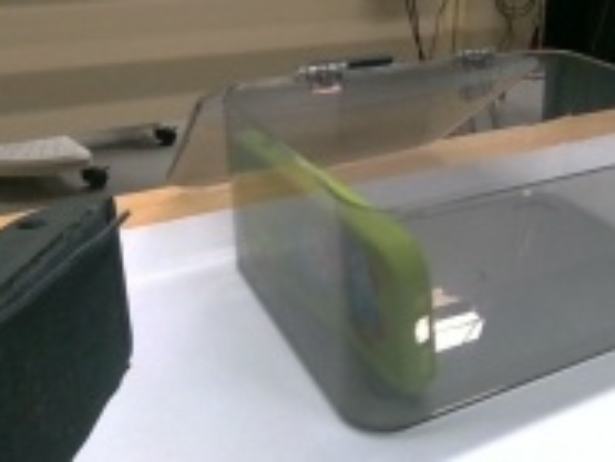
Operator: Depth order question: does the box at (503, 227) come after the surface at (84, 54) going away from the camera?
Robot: no
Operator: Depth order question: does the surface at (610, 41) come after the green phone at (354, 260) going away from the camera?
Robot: yes
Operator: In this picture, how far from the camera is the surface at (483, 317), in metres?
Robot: About 0.279 metres.
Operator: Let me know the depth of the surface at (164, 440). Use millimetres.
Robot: About 291 millimetres.
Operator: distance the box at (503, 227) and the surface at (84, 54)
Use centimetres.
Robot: My estimate is 129.5 centimetres.
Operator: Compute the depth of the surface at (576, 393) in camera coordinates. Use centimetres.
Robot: It's about 30.3 centimetres away.
